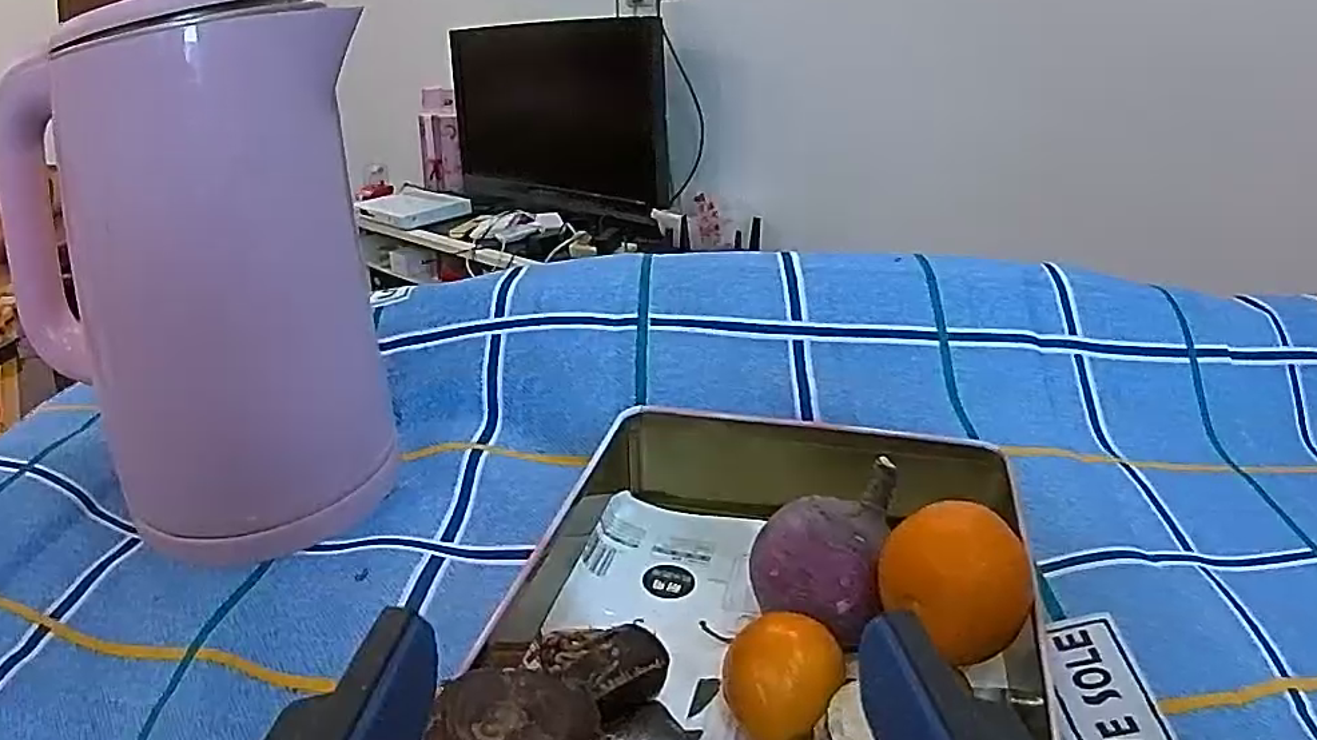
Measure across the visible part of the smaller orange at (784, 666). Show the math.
True size: about 3.7 cm
Endpoints: (746, 732), (813, 618)
Size in pixels = sqrt((813 - 746)^2 + (732 - 618)^2) = 132 px
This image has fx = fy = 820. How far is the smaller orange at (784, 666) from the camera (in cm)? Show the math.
Depth = focal length * true size / size in pixels = 820 * 3.7 / 132 = 23.0 cm
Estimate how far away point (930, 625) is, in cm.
21.0
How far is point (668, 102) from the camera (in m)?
1.867
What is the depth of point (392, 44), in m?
2.617
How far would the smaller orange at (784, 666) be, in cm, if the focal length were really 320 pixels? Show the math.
Depth = focal length * true size / size in pixels = 320 * 3.7 / 132 = 9.0 cm
